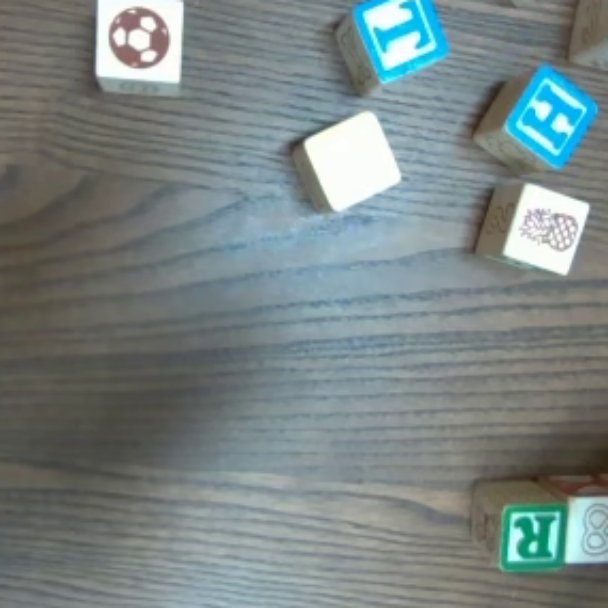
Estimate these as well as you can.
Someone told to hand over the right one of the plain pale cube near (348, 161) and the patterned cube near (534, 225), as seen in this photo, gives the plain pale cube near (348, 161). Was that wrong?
Yes.
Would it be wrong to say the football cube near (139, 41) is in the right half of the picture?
Yes.
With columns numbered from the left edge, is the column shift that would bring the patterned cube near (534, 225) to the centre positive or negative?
Negative.
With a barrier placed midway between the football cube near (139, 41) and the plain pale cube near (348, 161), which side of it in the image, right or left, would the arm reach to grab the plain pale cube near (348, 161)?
Right.
